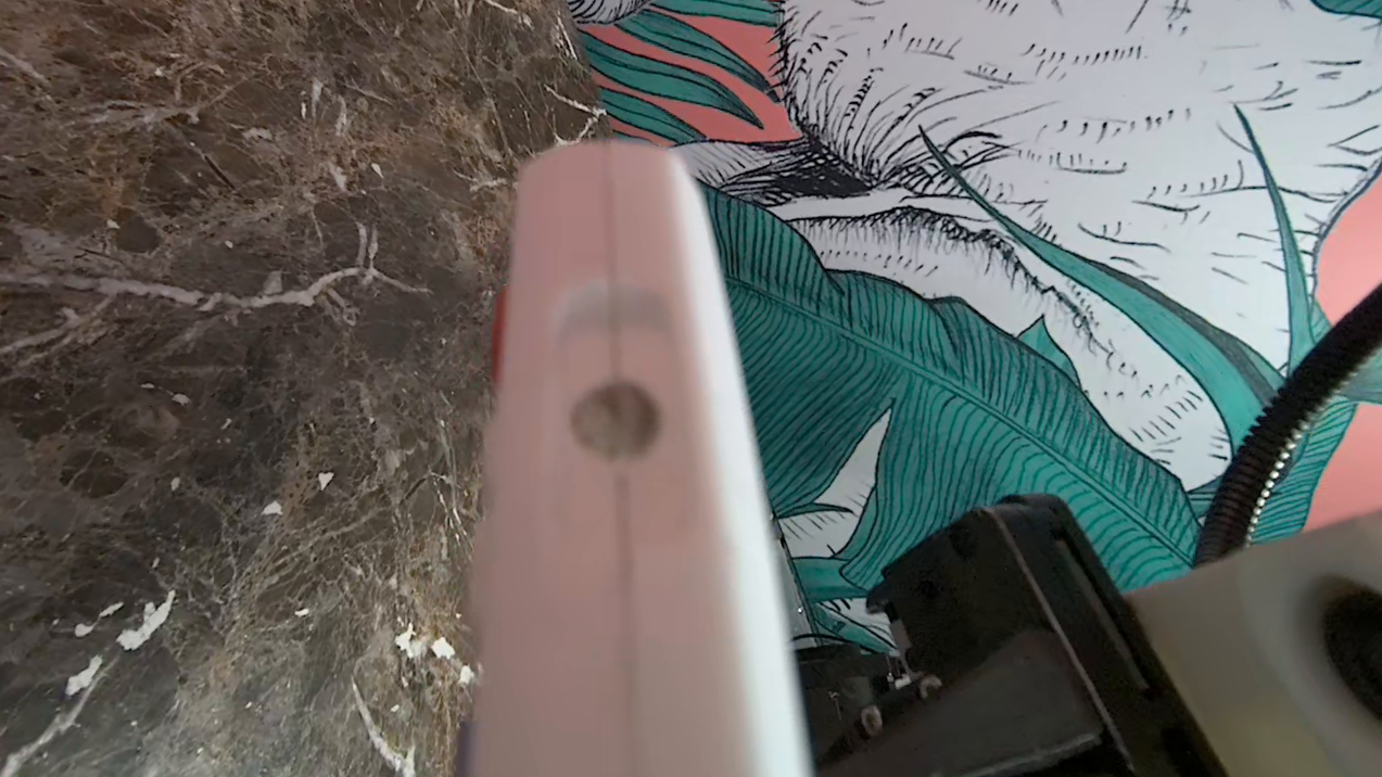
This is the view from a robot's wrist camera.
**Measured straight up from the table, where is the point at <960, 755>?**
It's 24.0 centimetres up.

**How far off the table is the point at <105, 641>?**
Its height is 0.0 centimetres.

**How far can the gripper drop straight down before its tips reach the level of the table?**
The drop is 20.9 centimetres.

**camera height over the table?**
The camera is at 26.5 centimetres.

